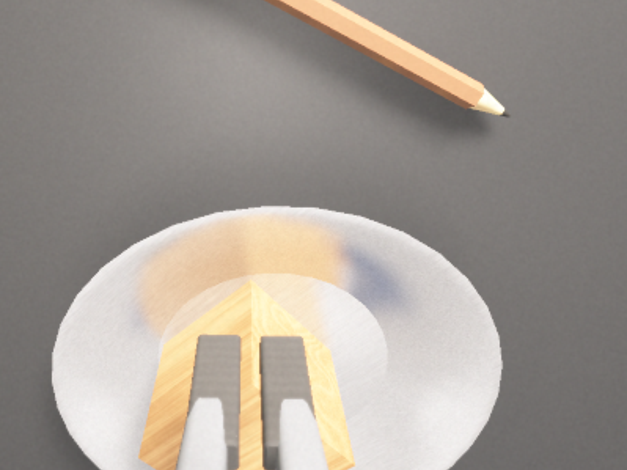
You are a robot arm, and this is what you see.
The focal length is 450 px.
Prompt: What depth would a depth sensor at the camera report for the plate at (340, 293), in centimeters? Roughly is fine.
Response: 18 cm from the camera.

Prompt: Work out how far the spot at pixel (132, 181) is from the camera's viewpoint. I need it in centimeters. Roughly is fine.
Response: About 15 cm.

Prompt: Along the viewing direction, how far away is the pencil at (297, 0), in centimeters? Roughly is fine.
Response: I'd estimate 12 cm.

Prompt: Depth to the spot at pixel (387, 437), please. I need it in centimeters. Roughly is fine.
Response: Estimated at 21 cm.

Prompt: Which has more distance from the camera: the spot at pixel (596, 451) or the spot at pixel (178, 112)?
Response: The spot at pixel (596, 451), I'd say.

Prompt: Where along the depth axis is the block at (173, 392), counting from the camera, in centimeters? Roughly is fine.
Response: Depth: 15 cm.

Prompt: Is the spot at pixel (244, 290) out past 9 cm from the camera?
Response: yes

